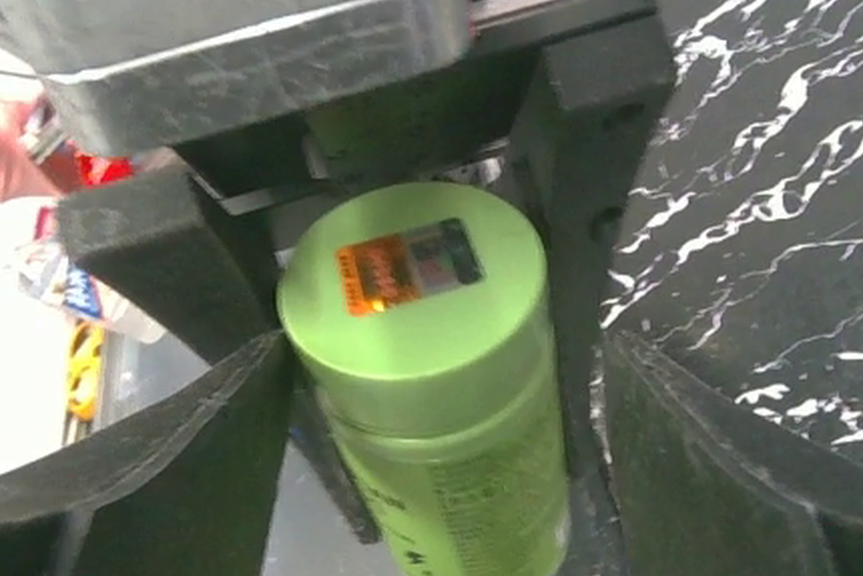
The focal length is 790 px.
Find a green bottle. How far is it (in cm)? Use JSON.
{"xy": [416, 318], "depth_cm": 13.6}
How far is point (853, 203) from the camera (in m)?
0.441
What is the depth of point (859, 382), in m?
0.400
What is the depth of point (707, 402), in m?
0.104
